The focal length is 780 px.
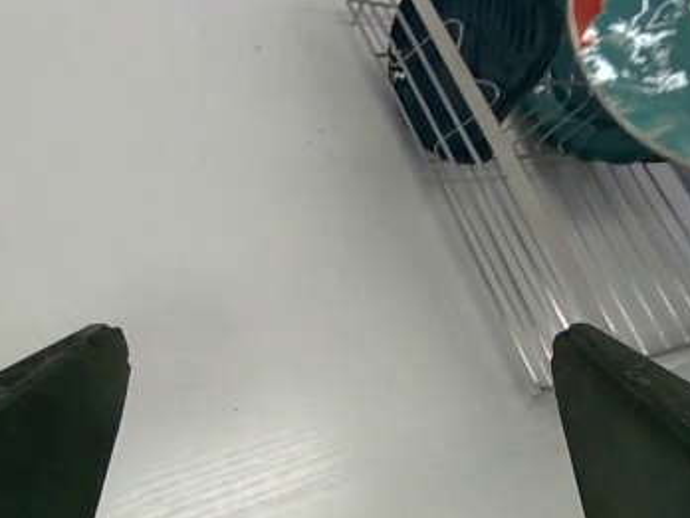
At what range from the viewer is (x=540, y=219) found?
496 mm

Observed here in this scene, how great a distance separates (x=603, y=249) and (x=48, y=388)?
24.97 inches

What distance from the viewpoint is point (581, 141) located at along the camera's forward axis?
26.62 inches

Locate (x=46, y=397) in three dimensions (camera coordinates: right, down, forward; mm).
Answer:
(-44, 20, 115)

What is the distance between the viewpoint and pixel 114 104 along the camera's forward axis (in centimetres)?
50.8

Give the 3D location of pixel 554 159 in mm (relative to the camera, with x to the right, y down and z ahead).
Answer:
(196, -93, 718)

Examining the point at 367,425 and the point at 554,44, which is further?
the point at 554,44

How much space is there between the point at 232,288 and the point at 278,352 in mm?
48

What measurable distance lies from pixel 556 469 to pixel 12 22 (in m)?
0.465

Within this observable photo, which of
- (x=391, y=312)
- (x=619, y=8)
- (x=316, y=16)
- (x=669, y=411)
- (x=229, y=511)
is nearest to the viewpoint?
(x=669, y=411)

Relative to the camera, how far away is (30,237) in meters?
0.433

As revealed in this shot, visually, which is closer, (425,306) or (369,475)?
(369,475)

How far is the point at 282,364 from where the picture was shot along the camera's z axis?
0.467 m

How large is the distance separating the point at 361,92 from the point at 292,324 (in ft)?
0.776

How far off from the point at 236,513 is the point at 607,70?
0.320m

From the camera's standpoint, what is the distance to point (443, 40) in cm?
54.1

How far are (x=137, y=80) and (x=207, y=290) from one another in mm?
162

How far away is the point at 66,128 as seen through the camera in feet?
1.576

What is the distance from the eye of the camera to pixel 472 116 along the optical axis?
0.572m

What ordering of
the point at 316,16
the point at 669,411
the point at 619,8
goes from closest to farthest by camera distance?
1. the point at 669,411
2. the point at 619,8
3. the point at 316,16

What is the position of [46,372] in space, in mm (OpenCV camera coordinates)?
(-44, 17, 115)

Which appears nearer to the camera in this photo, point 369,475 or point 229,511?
point 229,511

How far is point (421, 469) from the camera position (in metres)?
0.475
